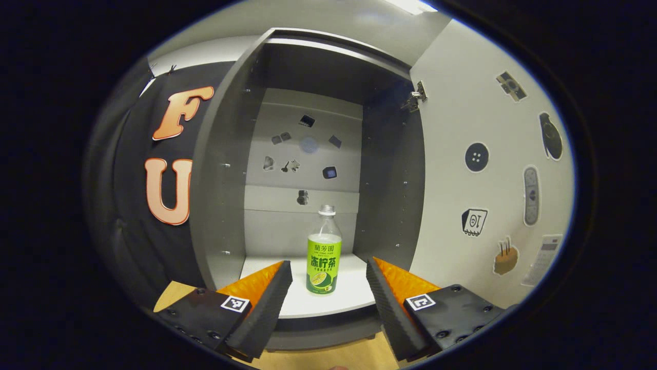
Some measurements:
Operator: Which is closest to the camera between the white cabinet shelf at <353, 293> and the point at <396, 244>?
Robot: The white cabinet shelf at <353, 293> is nearer.
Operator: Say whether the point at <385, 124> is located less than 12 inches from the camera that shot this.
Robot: Nope
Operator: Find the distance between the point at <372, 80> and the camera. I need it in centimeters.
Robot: It's roughly 35.5 centimeters from the lens.
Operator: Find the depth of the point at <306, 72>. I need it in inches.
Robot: It's about 13.4 inches away.
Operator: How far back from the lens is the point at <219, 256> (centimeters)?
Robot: Looks like 18.7 centimeters.
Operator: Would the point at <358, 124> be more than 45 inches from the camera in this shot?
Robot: Nope
